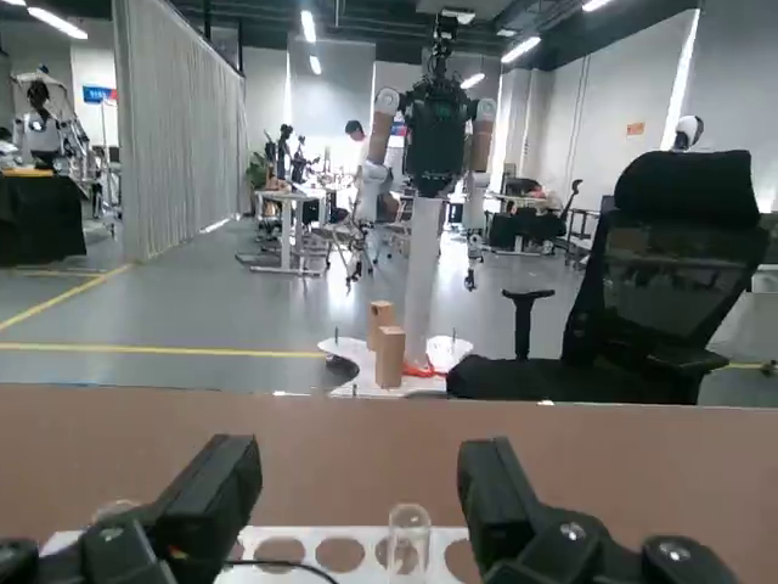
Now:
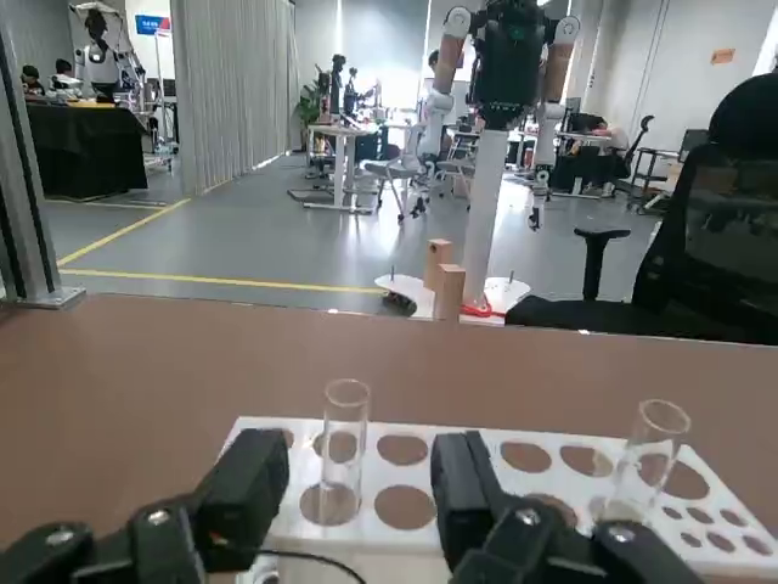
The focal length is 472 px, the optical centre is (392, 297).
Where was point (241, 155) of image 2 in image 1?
[187, 219]
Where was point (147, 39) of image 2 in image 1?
[93, 108]
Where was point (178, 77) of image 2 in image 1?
[122, 145]
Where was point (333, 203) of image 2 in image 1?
[280, 266]
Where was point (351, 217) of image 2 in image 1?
[299, 279]
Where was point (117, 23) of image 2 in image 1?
[60, 93]
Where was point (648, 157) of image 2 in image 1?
[580, 217]
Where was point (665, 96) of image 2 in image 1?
[592, 162]
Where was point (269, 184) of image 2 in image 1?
[216, 248]
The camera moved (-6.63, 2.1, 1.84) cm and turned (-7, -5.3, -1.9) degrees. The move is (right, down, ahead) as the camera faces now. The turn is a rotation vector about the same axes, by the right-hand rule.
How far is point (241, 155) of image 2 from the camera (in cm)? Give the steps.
In image 1: (187, 219)
Lens distortion: small
With the camera's turn undone = (187, 219) rotated by (7, 5.3, 1.9) degrees = (236, 156)
Parallax in x = 236 - 241 = -5 px, too small to triangulate
Depth ≈ 566.3 cm
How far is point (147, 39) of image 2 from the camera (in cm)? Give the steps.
In image 1: (93, 108)
Lens distortion: small
With the camera's turn undone = (93, 108) rotated by (7, 5.3, 1.9) degrees = (143, 40)
Parallax in x = 143 - 147 = -4 px, too small to triangulate
Depth ≈ 604.9 cm
